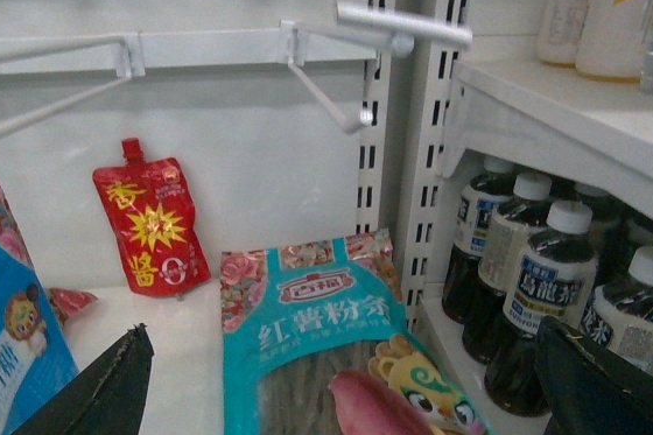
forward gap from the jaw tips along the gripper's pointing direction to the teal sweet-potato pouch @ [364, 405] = 6 in
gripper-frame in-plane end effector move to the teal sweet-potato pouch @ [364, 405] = Right by 2 in; down by 8 in
